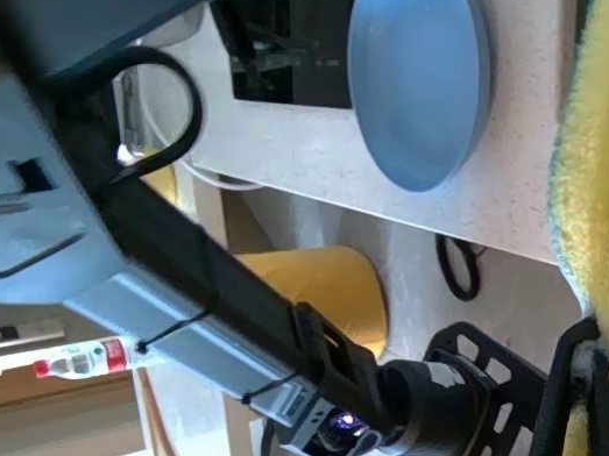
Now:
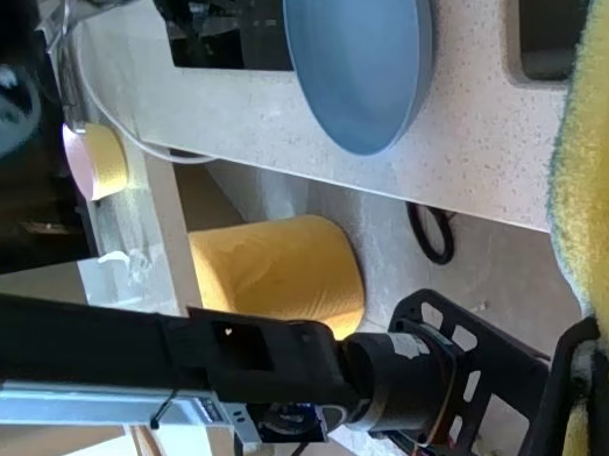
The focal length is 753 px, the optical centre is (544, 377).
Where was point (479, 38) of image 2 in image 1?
[534, 89]
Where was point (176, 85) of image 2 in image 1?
[233, 116]
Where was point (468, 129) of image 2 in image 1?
[518, 173]
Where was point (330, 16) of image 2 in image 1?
[391, 61]
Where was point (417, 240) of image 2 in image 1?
[443, 275]
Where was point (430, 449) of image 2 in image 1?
out of view
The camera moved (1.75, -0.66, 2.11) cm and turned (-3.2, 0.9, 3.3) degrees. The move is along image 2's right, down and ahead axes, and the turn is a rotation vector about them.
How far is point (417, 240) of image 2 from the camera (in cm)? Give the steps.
Same point in image 1: (443, 275)
Lens distortion: small
Without the rotation = (443, 275) rotated by (3.2, -0.9, -3.3) degrees = (423, 238)
Shift in x = 423 - 417 = 6 px, too small to triangulate
Estimated depth: about 226.6 cm
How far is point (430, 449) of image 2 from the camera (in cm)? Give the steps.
Same point in image 1: out of view, so can't triangulate
Estimated depth: about 70.9 cm
